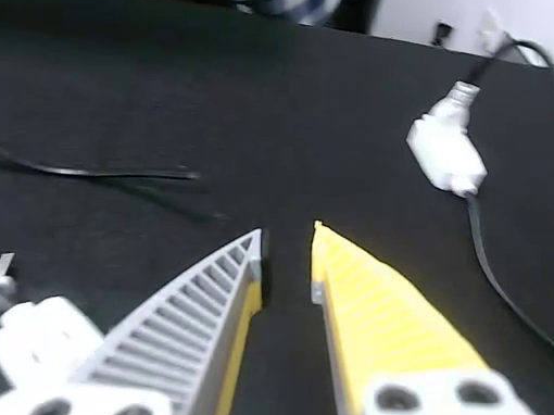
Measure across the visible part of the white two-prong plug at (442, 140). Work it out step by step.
Actual span ~ 3.8 cm
Opposite edges: (409, 143), (468, 138)
Span in pixels = sqrt((468 - 409)**2 + (143 - 138)**2) = 59 px
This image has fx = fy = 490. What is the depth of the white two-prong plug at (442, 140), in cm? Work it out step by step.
Distance from the camera = focal length * actual span / span in pixels = 490 * 3.8 / 59 = 31.6 cm
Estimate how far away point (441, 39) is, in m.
1.647
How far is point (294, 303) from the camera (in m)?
0.231
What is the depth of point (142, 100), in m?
0.317
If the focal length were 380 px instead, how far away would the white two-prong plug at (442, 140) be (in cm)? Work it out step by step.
Distance from the camera = focal length * actual span / span in pixels = 380 * 3.8 / 59 = 24.5 cm
